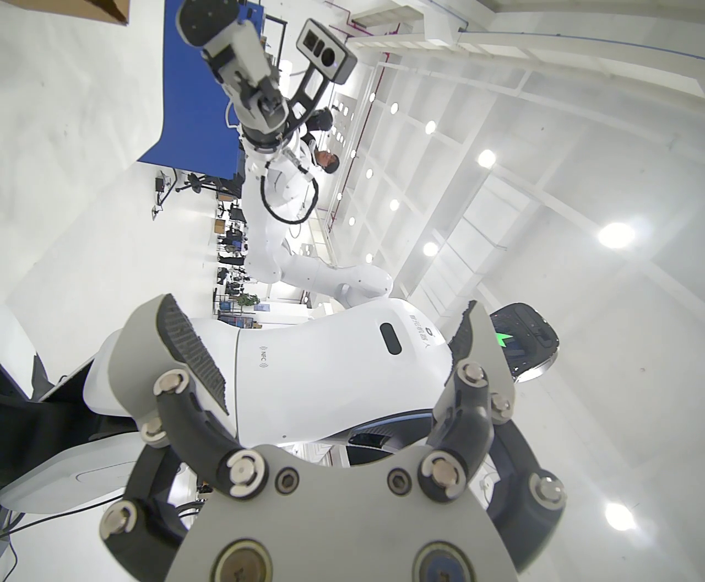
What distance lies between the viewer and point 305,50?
0.293 m

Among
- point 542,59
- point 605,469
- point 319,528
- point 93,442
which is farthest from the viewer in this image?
point 542,59

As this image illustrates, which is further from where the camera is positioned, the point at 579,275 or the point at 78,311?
the point at 579,275

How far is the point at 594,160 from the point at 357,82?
7.623 meters

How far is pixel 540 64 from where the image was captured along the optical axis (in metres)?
3.996

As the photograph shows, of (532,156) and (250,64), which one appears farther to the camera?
(532,156)

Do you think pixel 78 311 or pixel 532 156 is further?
pixel 532 156

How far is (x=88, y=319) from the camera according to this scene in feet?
5.193

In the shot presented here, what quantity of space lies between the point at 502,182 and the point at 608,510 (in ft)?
16.796

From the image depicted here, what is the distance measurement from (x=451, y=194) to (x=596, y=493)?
5426 millimetres

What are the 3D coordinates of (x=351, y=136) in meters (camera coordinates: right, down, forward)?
(0.276, -5.454, 8.777)

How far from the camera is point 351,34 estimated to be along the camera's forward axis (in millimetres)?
7561

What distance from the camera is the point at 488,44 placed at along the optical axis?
4.470 meters

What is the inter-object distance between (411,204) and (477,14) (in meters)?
3.846

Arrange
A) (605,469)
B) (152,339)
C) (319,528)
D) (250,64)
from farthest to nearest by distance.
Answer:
(605,469) > (250,64) > (152,339) > (319,528)

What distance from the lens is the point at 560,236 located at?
3856 mm

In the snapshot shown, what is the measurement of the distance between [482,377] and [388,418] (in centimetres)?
37.6

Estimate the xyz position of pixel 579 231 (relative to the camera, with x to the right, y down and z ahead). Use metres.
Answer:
(3.411, -0.972, 3.636)

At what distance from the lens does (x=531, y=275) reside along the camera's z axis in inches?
165.56

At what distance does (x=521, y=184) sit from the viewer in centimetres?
429.4

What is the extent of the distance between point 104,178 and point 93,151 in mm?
44

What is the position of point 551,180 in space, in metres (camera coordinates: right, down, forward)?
(3.238, -1.838, 3.934)

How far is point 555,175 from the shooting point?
3878 mm
